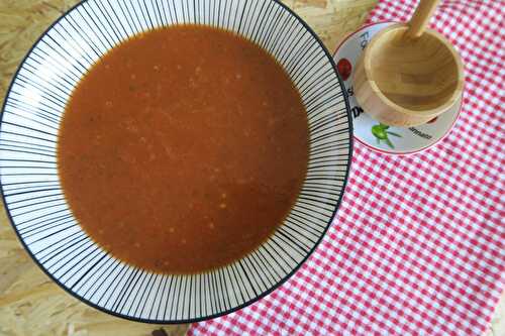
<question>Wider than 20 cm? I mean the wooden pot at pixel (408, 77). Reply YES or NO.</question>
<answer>NO.</answer>
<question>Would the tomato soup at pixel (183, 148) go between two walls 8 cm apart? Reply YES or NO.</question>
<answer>NO.</answer>
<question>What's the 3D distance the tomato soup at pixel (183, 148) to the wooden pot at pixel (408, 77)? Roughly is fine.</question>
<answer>16 cm.</answer>
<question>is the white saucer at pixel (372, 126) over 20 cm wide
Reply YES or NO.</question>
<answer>NO.</answer>
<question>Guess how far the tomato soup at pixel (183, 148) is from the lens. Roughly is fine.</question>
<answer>46 cm.</answer>
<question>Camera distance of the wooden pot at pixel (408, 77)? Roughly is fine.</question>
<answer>46 cm.</answer>
